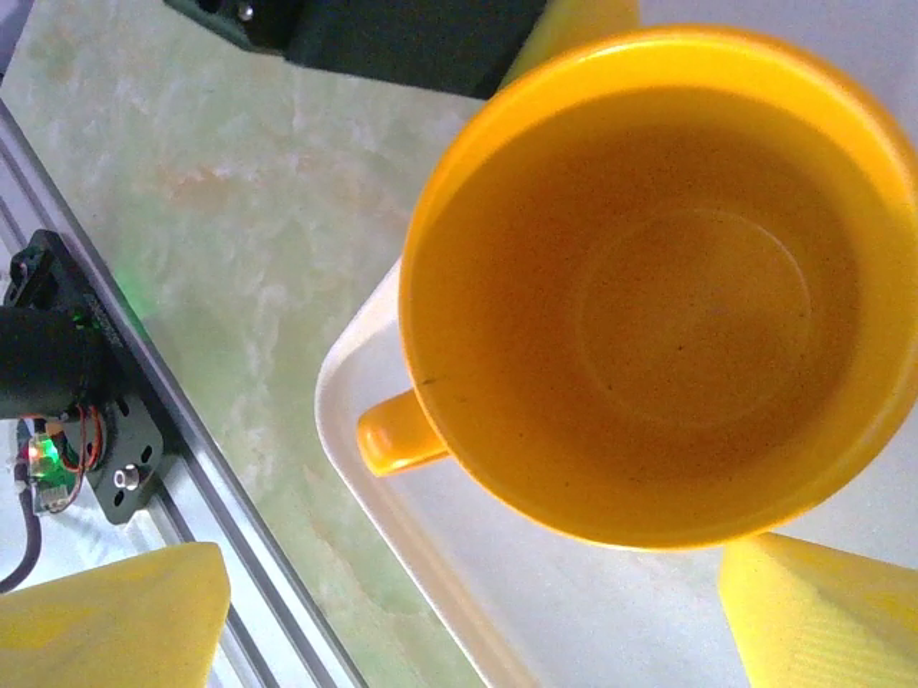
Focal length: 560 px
Taking rightward in the camera view as positive, is the sideways position of the yellow plastic mug minus that of the gripper negative or positive?
Answer: positive
In a list sorted by decreasing x-coordinate, would an object exactly at the image centre come before or after the yellow plastic mug?
Answer: after
